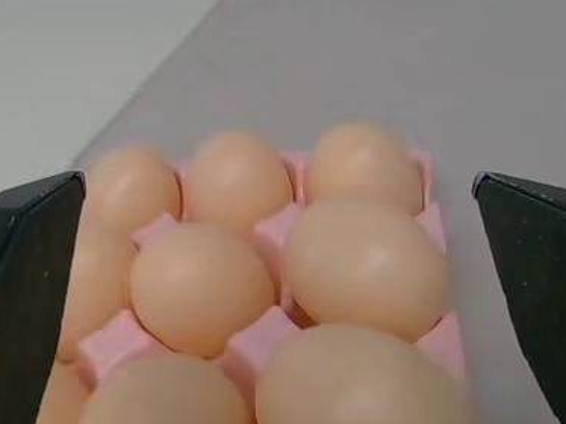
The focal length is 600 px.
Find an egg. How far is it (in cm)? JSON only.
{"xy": [363, 418], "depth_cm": 11.7}
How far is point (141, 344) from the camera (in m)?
0.160
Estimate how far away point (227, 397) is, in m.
0.140
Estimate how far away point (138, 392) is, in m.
0.134
